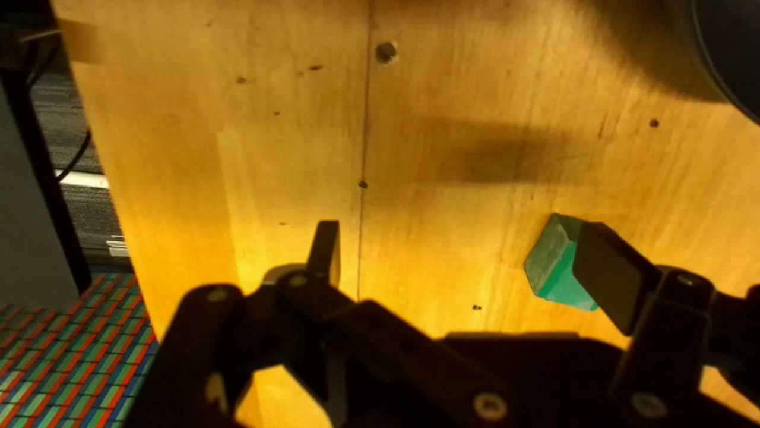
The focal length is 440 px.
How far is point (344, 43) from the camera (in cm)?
21.7
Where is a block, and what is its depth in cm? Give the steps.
Position in the image: (560, 280)
Edge pixels: (548, 221), (564, 304)
Size in the image = √((564 − 548)² + (304 − 221)²) = 85 px
Actual size ≈ 4.9 cm
Distance = focal length × actual size / size in the image = 440 × 4.9 / 85 = 25.4 cm
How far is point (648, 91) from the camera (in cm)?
22.1
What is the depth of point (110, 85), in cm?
23.7
